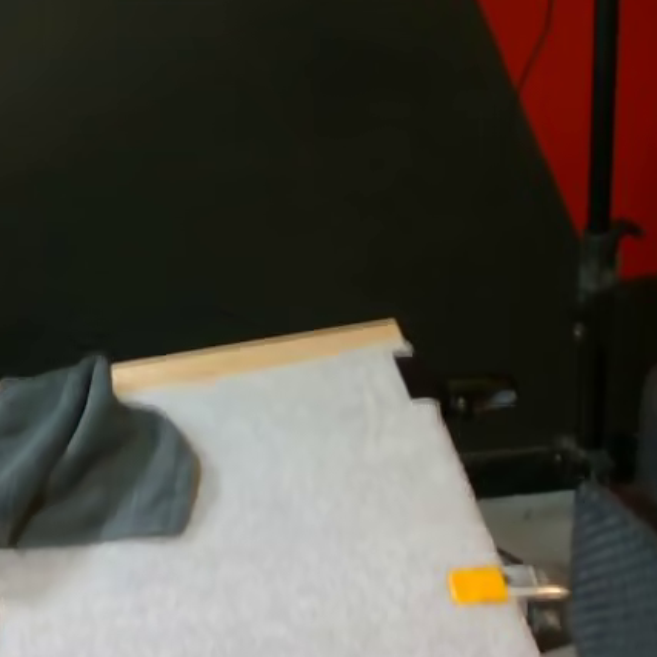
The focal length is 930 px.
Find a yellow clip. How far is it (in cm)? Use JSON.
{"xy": [473, 585], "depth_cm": 58.8}
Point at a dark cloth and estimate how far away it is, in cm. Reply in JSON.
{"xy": [73, 465], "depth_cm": 71.0}
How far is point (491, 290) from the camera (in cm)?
143.2
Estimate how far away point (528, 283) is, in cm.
143.1
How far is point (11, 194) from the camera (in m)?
1.342
